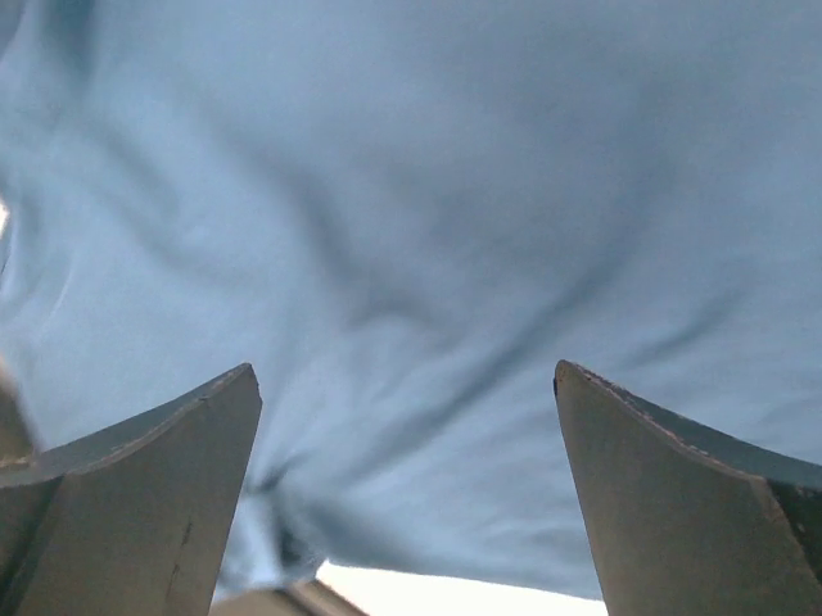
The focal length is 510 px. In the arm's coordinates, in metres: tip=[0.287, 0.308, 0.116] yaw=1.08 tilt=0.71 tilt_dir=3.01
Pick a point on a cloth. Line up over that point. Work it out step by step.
Cloth: at (394, 204)
Where the gripper would land: (468, 298)
Gap right in the picture ≈ -0.037 m
Gap up in the picture ≈ 0.045 m
Picture right, in the arm's axes = (cos(yaw), sin(yaw)) = (cos(1.08), sin(1.08)) = (0.471, 0.882)
Picture up, in the arm's axes = (-sin(yaw), cos(yaw)) = (-0.882, 0.471)
Move = gap right · picture right + gap up · picture up = -0.037 · (0.471, 0.882) + 0.045 · (-0.882, 0.471) = (-0.057, -0.011) m
New position = tip + move = (0.287, 0.308) + (-0.057, -0.011) = (0.230, 0.297) m
Distance to move = √((-0.057)² + (-0.011)²) = 0.058 m
Lined up before the move (within 0.02 m)? 0.058 ≥ 0.02, so no
